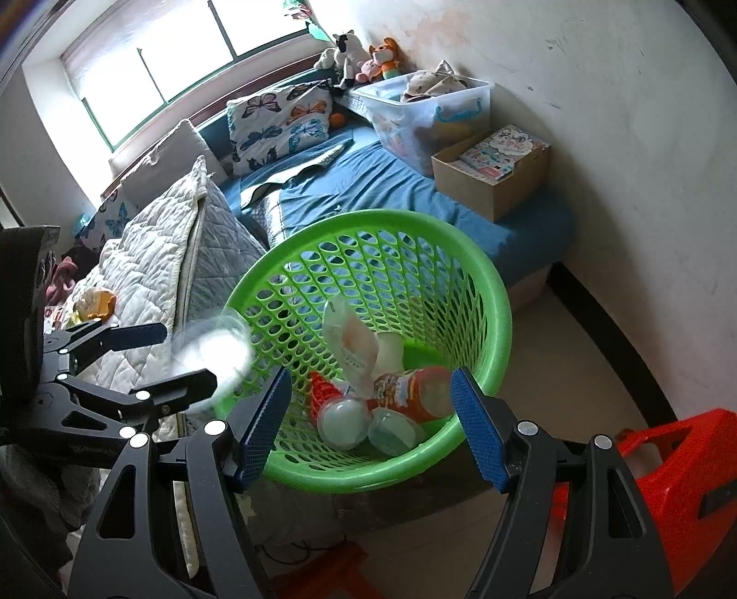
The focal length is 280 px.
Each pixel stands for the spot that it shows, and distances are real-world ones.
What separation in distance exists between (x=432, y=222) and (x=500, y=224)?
43.3cm

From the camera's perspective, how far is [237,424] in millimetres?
75

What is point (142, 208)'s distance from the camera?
1260 mm

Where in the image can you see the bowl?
(214, 355)

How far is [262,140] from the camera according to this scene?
124.5 centimetres

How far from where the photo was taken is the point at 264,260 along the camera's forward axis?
300 mm

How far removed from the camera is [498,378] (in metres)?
0.166

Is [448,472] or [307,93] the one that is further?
[307,93]

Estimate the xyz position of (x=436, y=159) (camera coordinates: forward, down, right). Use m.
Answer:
(0.636, -0.344, 0.165)

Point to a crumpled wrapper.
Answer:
(350, 340)

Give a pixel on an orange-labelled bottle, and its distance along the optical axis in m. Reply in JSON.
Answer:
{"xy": [414, 392], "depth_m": 0.272}

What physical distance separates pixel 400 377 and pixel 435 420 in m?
0.064

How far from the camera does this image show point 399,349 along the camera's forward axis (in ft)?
1.366

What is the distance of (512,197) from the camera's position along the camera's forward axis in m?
0.590

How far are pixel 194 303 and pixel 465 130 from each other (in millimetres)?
767

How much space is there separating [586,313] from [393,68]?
47.60 inches

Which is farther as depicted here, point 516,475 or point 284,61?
point 284,61

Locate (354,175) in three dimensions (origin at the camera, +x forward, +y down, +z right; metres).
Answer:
(0.889, -0.407, -0.053)

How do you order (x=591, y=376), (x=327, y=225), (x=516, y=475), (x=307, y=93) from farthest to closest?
(x=307, y=93), (x=591, y=376), (x=327, y=225), (x=516, y=475)

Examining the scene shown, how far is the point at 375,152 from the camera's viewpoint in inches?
37.84

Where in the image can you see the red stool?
[682,465]
